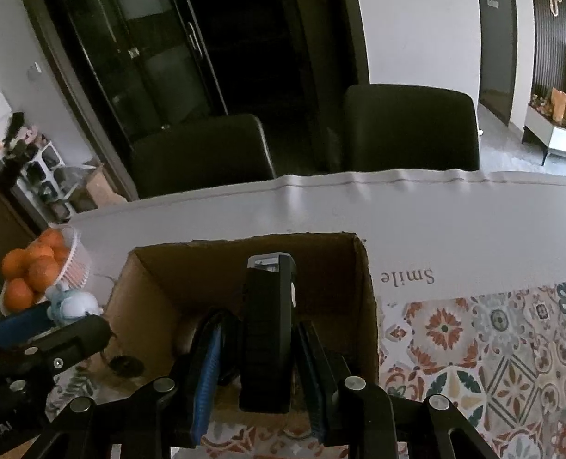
Depth of the doll near (70, 306) from the viewer? That's 128 mm.
How distant is the doll near (70, 306) from the spot at (187, 299)? Around 208 mm.
ok so the spot at (393, 266) and the spot at (187, 299), which one is further away from the camera in this shot The more distant is the spot at (393, 266).
How far from the camera would you say the spot at (73, 148) is? 1406 mm or so.
